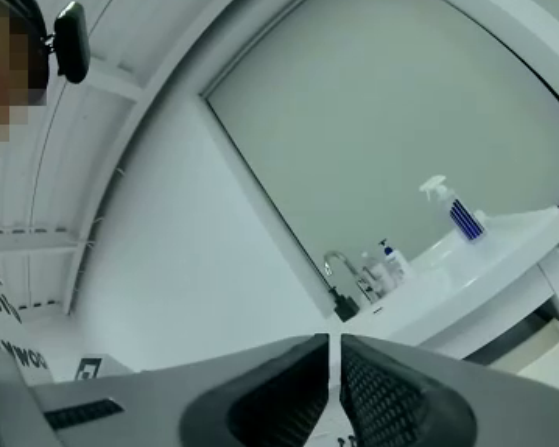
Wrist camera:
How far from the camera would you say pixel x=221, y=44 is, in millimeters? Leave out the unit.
1368
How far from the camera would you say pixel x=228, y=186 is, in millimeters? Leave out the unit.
1281
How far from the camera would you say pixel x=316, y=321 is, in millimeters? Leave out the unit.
1012
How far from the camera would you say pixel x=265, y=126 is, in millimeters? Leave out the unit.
1359
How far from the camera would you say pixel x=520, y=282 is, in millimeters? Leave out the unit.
280
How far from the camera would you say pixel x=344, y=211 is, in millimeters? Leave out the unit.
1120
